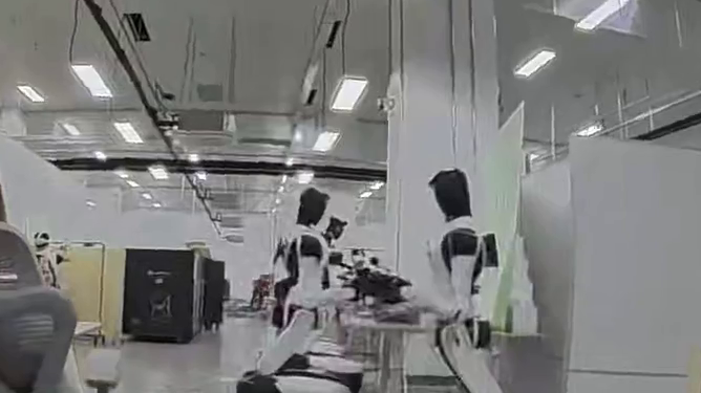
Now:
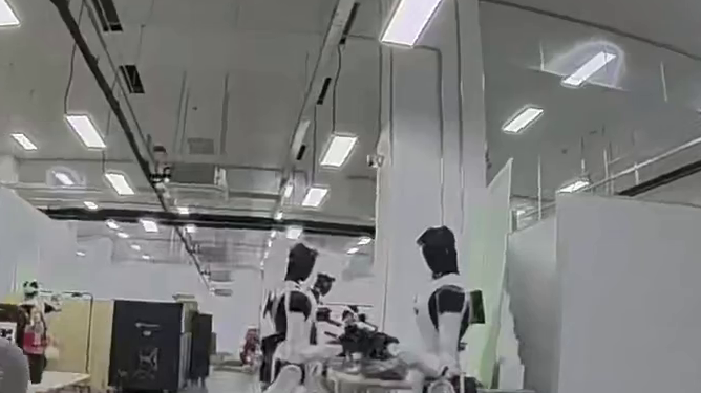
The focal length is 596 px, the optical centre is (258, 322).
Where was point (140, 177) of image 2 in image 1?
[148, 125]
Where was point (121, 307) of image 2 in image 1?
[132, 256]
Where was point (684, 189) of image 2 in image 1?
[700, 135]
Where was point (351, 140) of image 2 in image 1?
[361, 84]
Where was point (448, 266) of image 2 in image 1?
[461, 210]
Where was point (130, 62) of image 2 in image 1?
[135, 10]
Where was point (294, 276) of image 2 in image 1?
[305, 220]
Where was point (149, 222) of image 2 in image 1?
[159, 170]
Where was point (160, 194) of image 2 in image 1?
[169, 142]
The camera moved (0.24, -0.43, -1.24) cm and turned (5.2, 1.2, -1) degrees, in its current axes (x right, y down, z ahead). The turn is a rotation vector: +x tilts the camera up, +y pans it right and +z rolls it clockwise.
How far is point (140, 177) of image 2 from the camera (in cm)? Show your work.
Same point in image 1: (148, 125)
Lens distortion: too large to triangulate
Depth by eye ≈ 819.0 cm
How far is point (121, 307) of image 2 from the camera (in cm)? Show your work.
Same point in image 1: (132, 256)
Lens distortion: small
Corrected for the turn = (132, 256) rotated by (-5.2, -1.2, 1) degrees = (120, 308)
Shift in x = 120 - 121 = -1 px, too small to triangulate
Depth by eye ≈ 757.4 cm
